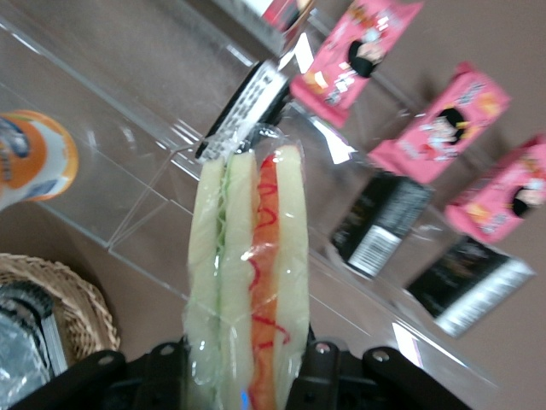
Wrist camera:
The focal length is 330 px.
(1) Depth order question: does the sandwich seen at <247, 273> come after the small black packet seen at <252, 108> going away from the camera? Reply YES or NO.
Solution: NO
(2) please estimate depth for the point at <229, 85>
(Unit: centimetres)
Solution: Maybe 32.8 centimetres.
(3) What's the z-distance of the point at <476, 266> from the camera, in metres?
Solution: Roughly 0.246 metres.
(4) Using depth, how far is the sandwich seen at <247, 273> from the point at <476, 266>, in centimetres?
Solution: Somewhere around 20.9 centimetres.
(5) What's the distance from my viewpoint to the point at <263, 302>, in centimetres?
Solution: The camera is 11.0 centimetres from the point at <263, 302>.
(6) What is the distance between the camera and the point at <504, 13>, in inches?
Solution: The point at <504, 13> sits about 13.1 inches away.
